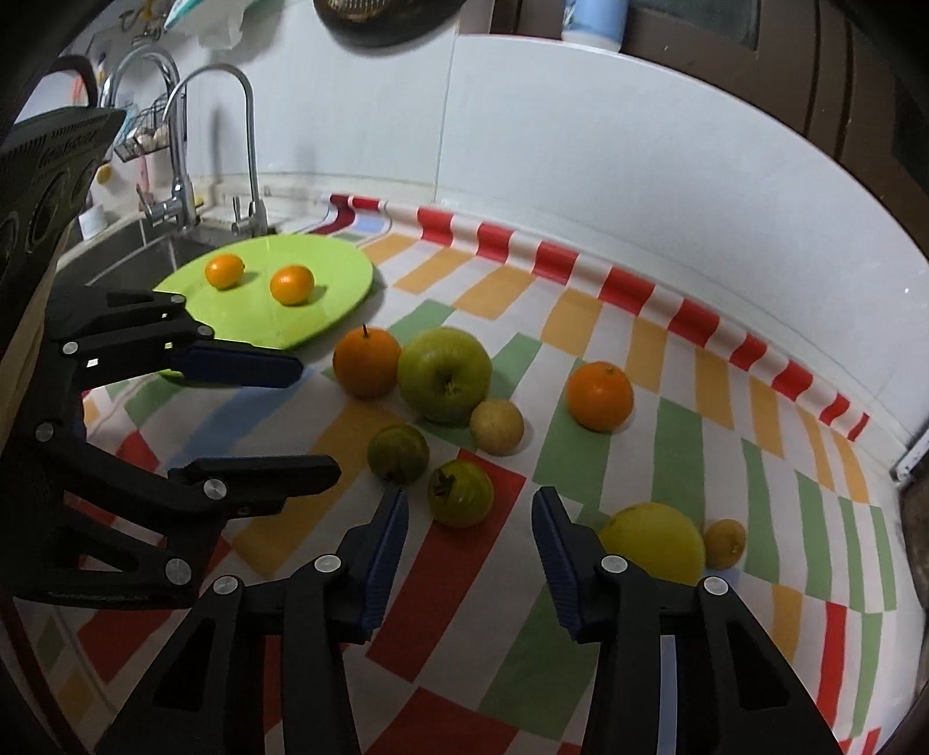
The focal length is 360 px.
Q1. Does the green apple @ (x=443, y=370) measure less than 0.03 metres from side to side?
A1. Nope.

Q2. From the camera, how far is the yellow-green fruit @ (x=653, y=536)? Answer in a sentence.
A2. The camera sees the yellow-green fruit @ (x=653, y=536) at a depth of 0.113 metres.

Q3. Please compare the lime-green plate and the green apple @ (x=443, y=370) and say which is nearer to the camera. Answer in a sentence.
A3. Of the two, the lime-green plate and the green apple @ (x=443, y=370), the one nearest the camera is the green apple.

